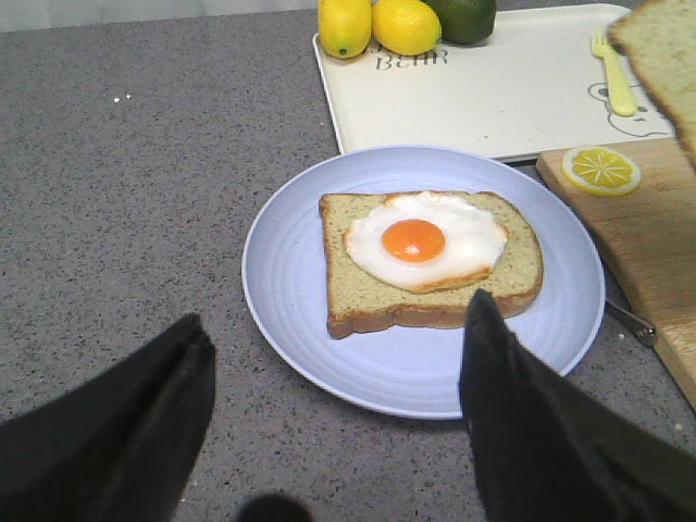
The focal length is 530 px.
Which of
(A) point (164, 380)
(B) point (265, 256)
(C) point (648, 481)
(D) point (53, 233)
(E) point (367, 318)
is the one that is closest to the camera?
(C) point (648, 481)

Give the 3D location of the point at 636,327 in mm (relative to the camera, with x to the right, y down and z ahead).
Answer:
(174, 55, 325)

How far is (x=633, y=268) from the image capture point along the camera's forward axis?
0.347 meters

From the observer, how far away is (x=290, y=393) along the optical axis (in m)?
0.309

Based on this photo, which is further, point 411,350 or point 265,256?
point 265,256

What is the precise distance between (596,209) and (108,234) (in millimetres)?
359

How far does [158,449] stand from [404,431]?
22.7 centimetres

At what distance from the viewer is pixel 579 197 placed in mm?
395

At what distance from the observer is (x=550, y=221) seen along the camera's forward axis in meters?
0.371

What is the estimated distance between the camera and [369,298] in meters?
0.324

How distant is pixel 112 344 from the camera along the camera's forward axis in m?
0.333

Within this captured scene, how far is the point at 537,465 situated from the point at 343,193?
33.5cm

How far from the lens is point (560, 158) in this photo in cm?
42.6

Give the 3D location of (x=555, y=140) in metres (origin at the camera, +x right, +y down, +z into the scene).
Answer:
(0.180, -0.084, 0.468)

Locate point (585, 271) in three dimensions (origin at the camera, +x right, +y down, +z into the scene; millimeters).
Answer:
(149, 22, 338)

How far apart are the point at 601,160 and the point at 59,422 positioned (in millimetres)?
428

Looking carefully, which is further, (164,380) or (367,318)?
(367,318)

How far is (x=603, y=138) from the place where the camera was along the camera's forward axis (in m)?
0.468

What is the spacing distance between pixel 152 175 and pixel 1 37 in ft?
1.184

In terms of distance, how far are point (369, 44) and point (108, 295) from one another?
39.5 cm

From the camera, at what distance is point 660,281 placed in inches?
13.35

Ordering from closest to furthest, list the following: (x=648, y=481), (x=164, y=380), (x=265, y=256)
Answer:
(x=648, y=481) < (x=164, y=380) < (x=265, y=256)

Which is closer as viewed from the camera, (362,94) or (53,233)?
(53,233)
